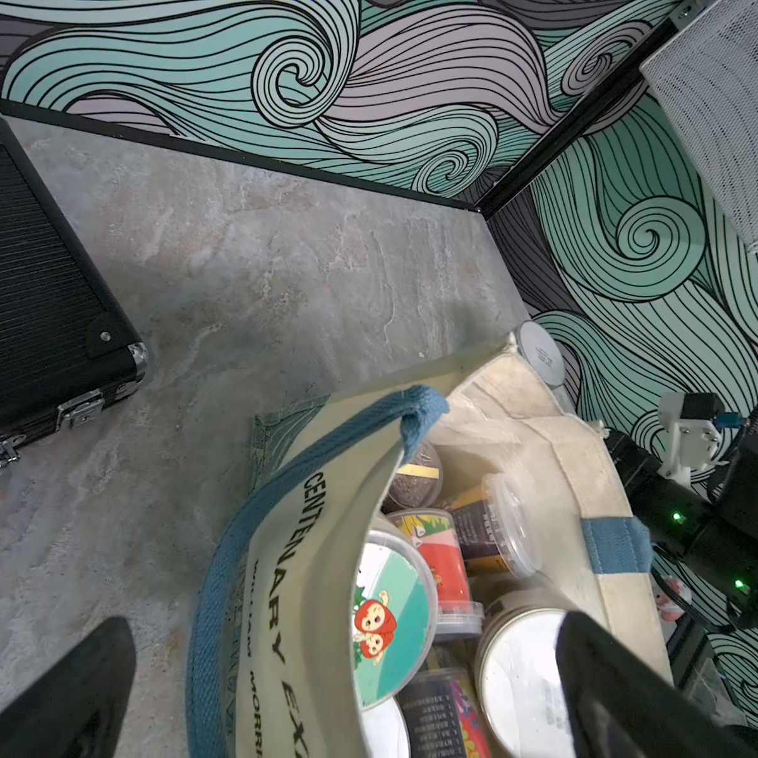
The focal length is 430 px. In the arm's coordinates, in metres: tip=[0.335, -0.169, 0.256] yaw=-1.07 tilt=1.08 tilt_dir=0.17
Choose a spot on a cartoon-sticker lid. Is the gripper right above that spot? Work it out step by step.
Cartoon-sticker lid: pixel (392, 585)
Spot straight below the gripper: (188, 636)
Gap right in the picture ~ 0.077 m
Gap up in the picture ~ 0.020 m
Picture right, in the arm's axes = (cos(yaw), sin(yaw)) = (cos(-1.07), sin(-1.07)) = (0.480, -0.877)
Picture up, in the arm's axes = (-sin(yaw), cos(yaw)) = (0.877, 0.480)
Move = gap right * picture right + gap up * picture up = 0.077 * (0.480, -0.877) + 0.020 * (0.877, 0.480) = (0.054, -0.058) m
New position = tip + move = (0.335, -0.169) + (0.054, -0.058) = (0.389, -0.227) m
Length of the move = sqrt(0.054**2 + (-0.058)**2) = 0.079 m
Lined up (within 0.02 m)? 0.079 >= 0.02, so no
